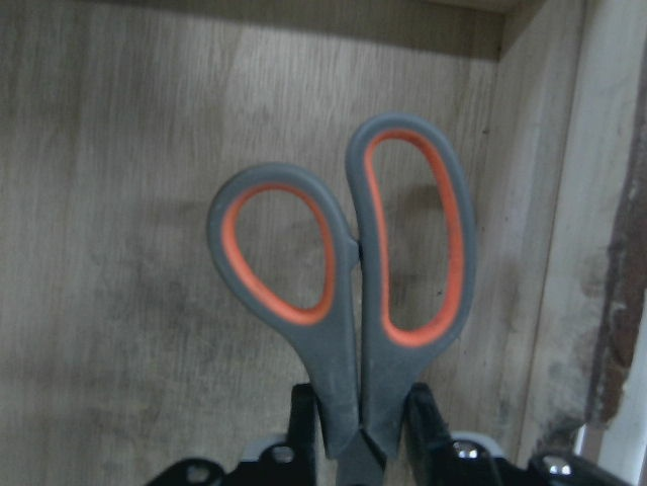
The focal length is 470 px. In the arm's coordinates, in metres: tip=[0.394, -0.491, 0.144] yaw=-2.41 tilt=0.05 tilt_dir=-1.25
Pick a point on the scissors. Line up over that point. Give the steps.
Scissors: pixel (360, 417)
Going straight down, the gripper lands at: (360, 414)
Offset right in the picture ≈ -0.001 m
Offset up in the picture ≈ 0.006 m
Picture right, in the arm's axes = (cos(yaw), sin(yaw)) = (cos(-2.41), sin(-2.41)) = (-0.744, -0.668)
Picture up, in the arm's axes = (-sin(yaw), cos(yaw)) = (0.668, -0.744)
Move = offset right · picture right + offset up · picture up = -0.001 · (-0.744, -0.668) + 0.006 · (0.668, -0.744) = (0.005, -0.004) m
New position = tip + move = (0.394, -0.491) + (0.005, -0.004) = (0.399, -0.495) m
Distance to move = √(0.005² + (-0.004)²) = 0.006 m
Lined up to begin with (within 0.02 m)? 0.006 < 0.02, so yes
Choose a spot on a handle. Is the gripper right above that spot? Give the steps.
Handle: pixel (396, 353)
Going straight down, the gripper lands at: (360, 414)
Offset right in the picture ≈ 0.010 m
Offset up in the picture ≈ 0.026 m
Picture right, in the arm's axes = (cos(yaw), sin(yaw)) = (cos(-2.41), sin(-2.41)) = (-0.744, -0.668)
Picture up, in the arm's axes = (-sin(yaw), cos(yaw)) = (0.668, -0.744)
Move = offset right · picture right + offset up · picture up = 0.010 · (-0.744, -0.668) + 0.026 · (0.668, -0.744) = (0.010, -0.026) m
New position = tip + move = (0.394, -0.491) + (0.010, -0.026) = (0.404, -0.517) m
Distance to move = √(0.010² + (-0.026)²) = 0.028 m
Lined up (within 0.02 m)? 0.028 ≥ 0.02, so no
